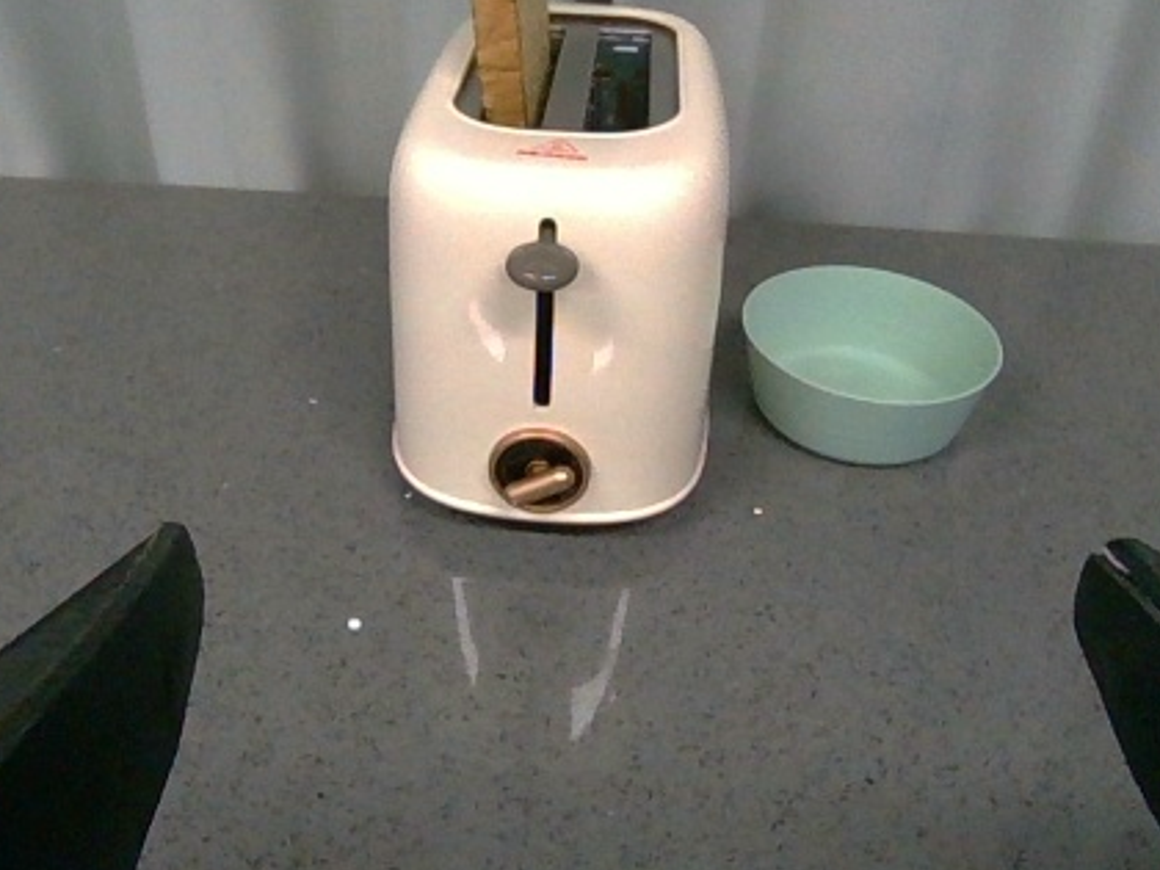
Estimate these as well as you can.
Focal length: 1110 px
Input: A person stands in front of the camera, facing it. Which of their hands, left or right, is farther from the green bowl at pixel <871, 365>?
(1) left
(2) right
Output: 2
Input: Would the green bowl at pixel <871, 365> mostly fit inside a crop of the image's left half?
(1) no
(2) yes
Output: 1
